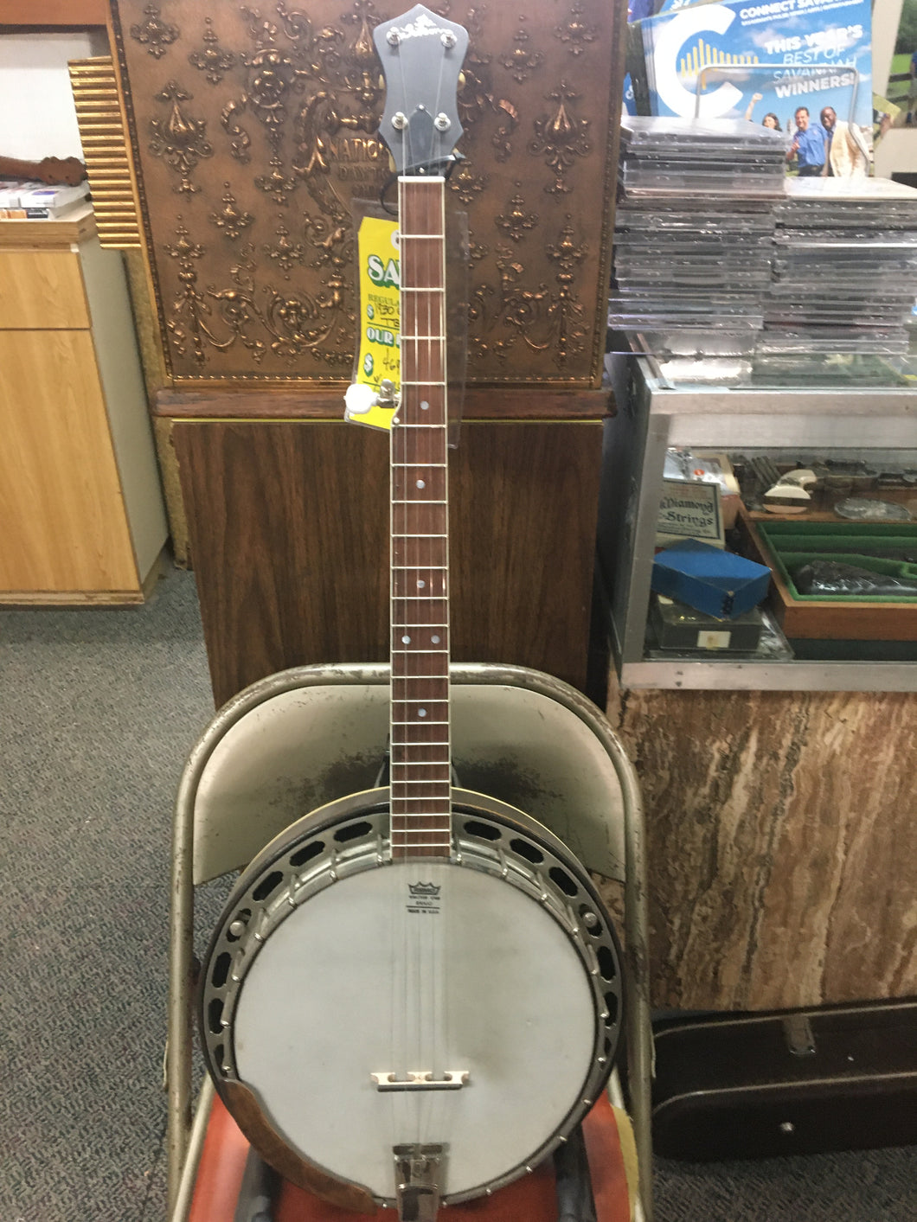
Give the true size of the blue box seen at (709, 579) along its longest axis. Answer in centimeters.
11.8

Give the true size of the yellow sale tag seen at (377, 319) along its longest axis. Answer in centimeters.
17.0

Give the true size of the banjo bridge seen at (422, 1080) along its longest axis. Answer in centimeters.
7.9

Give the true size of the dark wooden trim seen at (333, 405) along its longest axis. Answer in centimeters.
40.9

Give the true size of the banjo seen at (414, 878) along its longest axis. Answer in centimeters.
99.0

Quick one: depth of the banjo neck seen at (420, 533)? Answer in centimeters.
95.5

